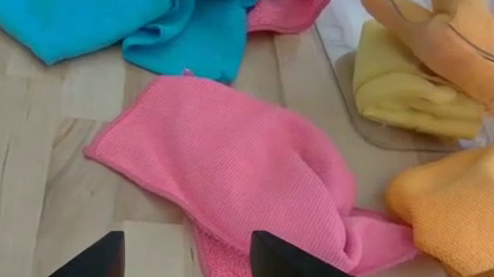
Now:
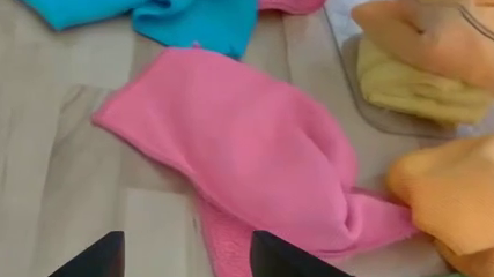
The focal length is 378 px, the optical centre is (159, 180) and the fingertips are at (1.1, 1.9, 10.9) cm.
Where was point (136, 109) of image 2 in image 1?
[129, 140]
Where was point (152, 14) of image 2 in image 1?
[142, 43]
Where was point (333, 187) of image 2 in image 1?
[330, 212]
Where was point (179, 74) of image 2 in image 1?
[171, 102]
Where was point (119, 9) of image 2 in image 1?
[110, 40]
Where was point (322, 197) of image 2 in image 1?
[319, 223]
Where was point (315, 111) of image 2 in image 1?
[309, 133]
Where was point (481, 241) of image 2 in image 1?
[488, 260]
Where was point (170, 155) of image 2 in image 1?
[165, 186]
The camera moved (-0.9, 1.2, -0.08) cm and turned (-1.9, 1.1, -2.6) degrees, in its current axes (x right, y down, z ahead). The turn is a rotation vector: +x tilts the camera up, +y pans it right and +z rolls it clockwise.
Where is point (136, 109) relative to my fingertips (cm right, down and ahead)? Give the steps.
Match in image 1: (129, 140)
Lens distortion: small
Without the rotation = (129, 140) rotated by (1.9, -1.1, 2.6) degrees = (124, 126)
Disparity in y = 126 - 109 = 17 px
Pixels from centre = 126 - 180 = -54 px
Depth = (focal length · move down - pixels from centre · move ahead) / disparity = (378 · 1.2 - (-54) · (-0.08)) / 17 = (453.6 - 4.32) / 17 = 449.28 / 17 = 26.4 cm
Right of the camera = (x - centre x) · depth / focal length = (136 - 159) · 26.4 / 378 = -1.6 cm
Down from the camera = (y - centre y) · depth / focal length = (109 - 180) · 26.4 / 378 = -5.0 cm
Offset = (right, down, depth) - fingertips = (-1.6, -5.0, 26.4) - (1.1, 1.9, 10.9) = (-2.7, -6.9, 15.5) cm
Would the fingertips close on that exact spot? no
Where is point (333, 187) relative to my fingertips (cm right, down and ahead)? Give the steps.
Match in image 1: (330, 212)
Lens distortion: small
Without the rotation = (330, 212) rotated by (1.9, -1.1, 2.6) degrees = (320, 207)
Disparity in y = 207 - 187 = 20 px
Pixels from centre = 207 - 180 = 27 px
Depth = (focal length · move down - pixels from centre · move ahead) / disparity = (378 · 1.2 - 27 · (-0.08)) / 20 = (453.6 - (-2.16)) / 20 = 455.76 / 20 = 22.8 cm
Right of the camera = (x - centre x) · depth / focal length = (333 - 159) · 22.8 / 378 = 10.5 cm
Down from the camera = (y - centre y) · depth / focal length = (187 - 180) · 22.8 / 378 = 0.4 cm
Offset = (right, down, depth) - fingertips = (10.5, 0.4, 22.8) - (1.1, 1.9, 10.9) = (9.4, -1.5, 11.9) cm
Would the fingertips close on that exact spot? no
